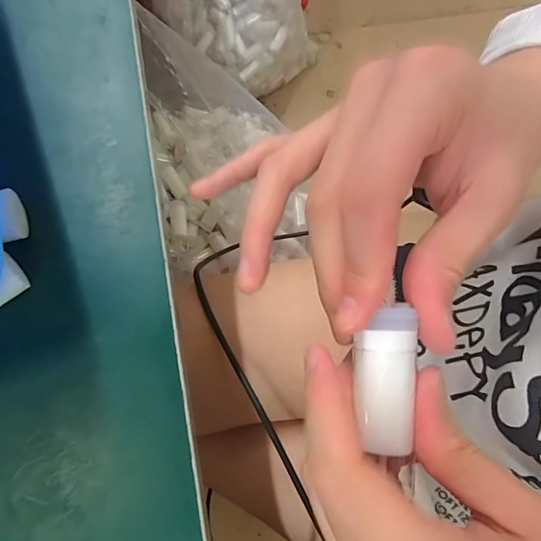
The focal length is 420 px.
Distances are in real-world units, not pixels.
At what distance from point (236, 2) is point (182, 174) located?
1.545 ft

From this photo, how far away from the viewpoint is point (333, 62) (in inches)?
42.89

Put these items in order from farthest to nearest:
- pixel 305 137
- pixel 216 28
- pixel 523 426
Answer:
pixel 216 28 > pixel 523 426 > pixel 305 137

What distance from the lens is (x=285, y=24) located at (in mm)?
837

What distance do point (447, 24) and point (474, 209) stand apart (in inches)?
45.63

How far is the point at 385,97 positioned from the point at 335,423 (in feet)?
0.331

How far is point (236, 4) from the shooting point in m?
0.842

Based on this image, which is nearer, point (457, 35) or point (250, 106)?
point (250, 106)

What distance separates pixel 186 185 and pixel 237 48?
405 millimetres

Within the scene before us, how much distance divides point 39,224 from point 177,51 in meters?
0.381

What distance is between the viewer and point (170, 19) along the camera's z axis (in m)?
0.790

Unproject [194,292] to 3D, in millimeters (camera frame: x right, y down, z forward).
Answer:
(-61, 18, 329)

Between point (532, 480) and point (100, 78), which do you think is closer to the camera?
point (100, 78)

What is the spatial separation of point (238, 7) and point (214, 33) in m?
0.065

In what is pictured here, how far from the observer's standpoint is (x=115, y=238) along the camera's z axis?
19.8 cm

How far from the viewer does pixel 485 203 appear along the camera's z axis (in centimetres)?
14.7

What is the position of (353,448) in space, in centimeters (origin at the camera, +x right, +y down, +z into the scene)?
(2.3, 5.0, 11.7)

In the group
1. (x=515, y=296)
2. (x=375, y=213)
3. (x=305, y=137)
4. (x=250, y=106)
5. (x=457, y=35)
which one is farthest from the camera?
(x=457, y=35)

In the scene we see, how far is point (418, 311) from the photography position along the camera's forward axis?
0.457ft

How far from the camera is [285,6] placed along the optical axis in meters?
0.813

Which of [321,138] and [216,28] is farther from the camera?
[216,28]

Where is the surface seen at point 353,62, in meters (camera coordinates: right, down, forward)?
(0.190, -0.489, 1.079)

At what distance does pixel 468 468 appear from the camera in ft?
0.427
